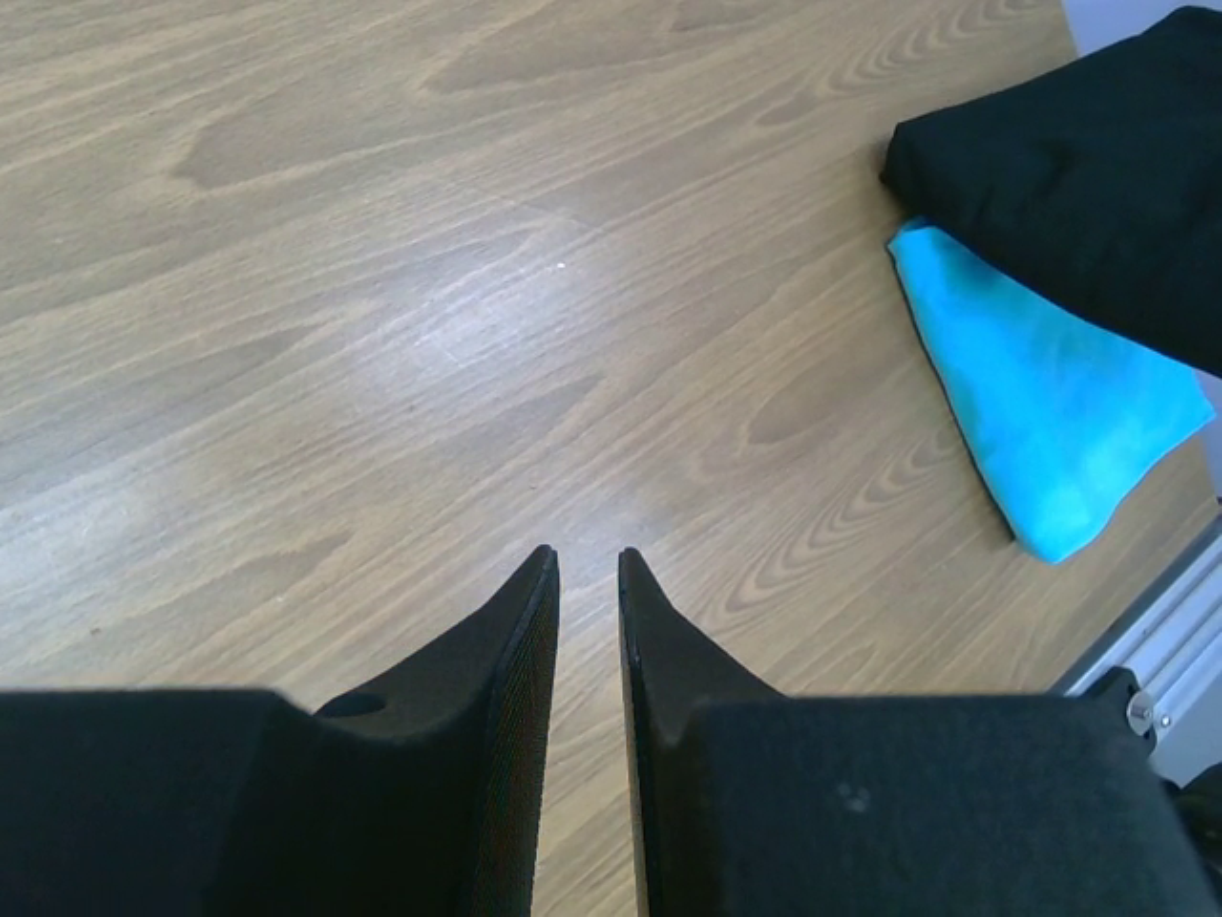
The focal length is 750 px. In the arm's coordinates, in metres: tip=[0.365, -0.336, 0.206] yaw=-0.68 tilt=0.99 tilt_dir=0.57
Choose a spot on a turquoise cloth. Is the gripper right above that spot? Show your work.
Turquoise cloth: at (1066, 409)
Spot straight below the gripper: (411, 529)
Gap right in the picture ≈ 0.377 m
Gap up in the picture ≈ 0.063 m
Picture right, in the arm's axes = (cos(yaw), sin(yaw)) = (cos(-0.68), sin(-0.68)) = (0.778, -0.629)
Picture up, in the arm's axes = (-sin(yaw), cos(yaw)) = (0.629, 0.778)
Move = gap right × picture right + gap up × picture up = 0.377 × (0.778, -0.629) + 0.063 × (0.629, 0.778) = (0.333, -0.188) m
Goal = tip + move = (0.365, -0.336) + (0.333, -0.188) = (0.698, -0.524) m
Distance to move = √(0.333² + (-0.188)²) = 0.382 m
Lined up (within 0.02 m)? 0.382 ≥ 0.02, so no
